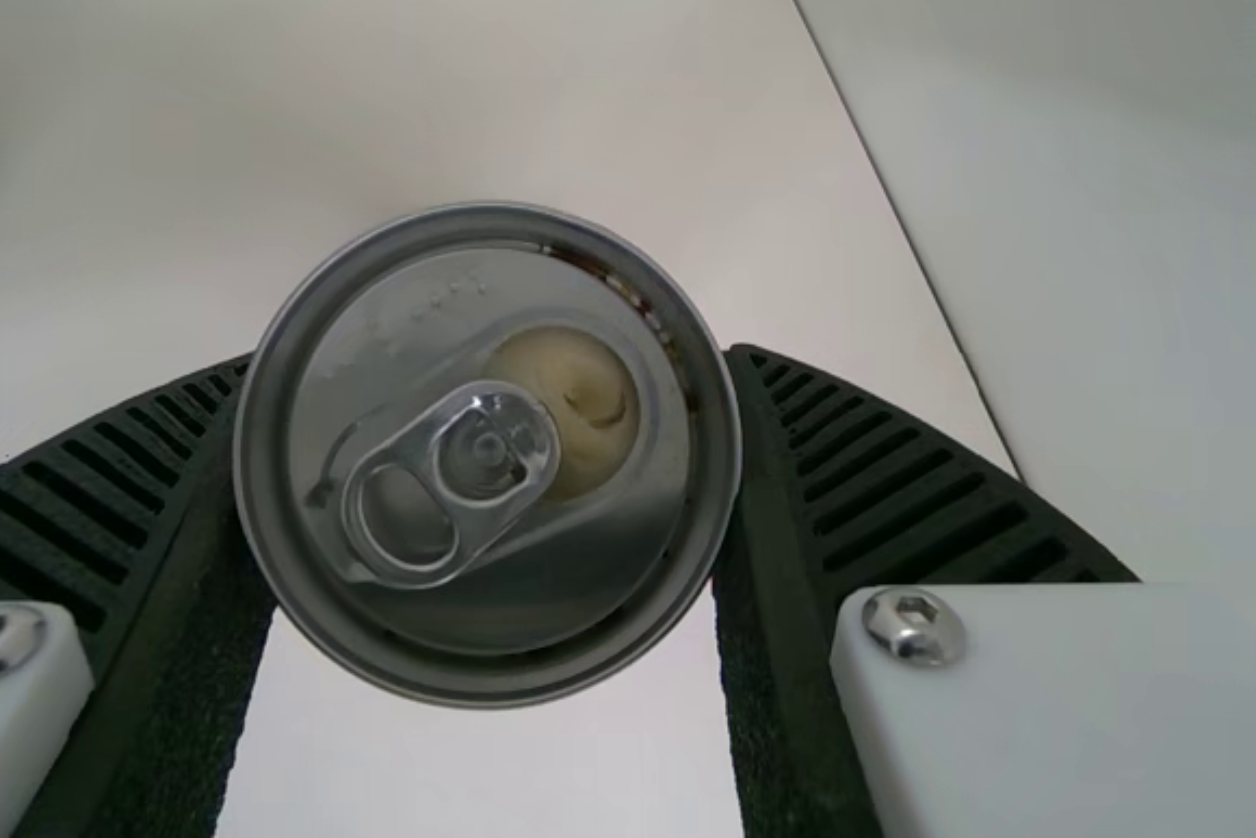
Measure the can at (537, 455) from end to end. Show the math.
Physical size ≈ 5.4 cm
Opposite edges: (234, 455), (739, 455)
Size in pixels = 739 - 234 = 505 px
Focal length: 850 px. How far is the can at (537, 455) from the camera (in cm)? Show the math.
Distance = focal length · physical size / size in pixels = 850 · 5.4 / 505 = 9.1 cm
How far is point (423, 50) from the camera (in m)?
0.279
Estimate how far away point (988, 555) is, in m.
0.076
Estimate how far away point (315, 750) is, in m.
0.251
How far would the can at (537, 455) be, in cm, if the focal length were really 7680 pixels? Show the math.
Distance = focal length · physical size / size in pixels = 7680 · 5.4 / 505 = 82.1 cm
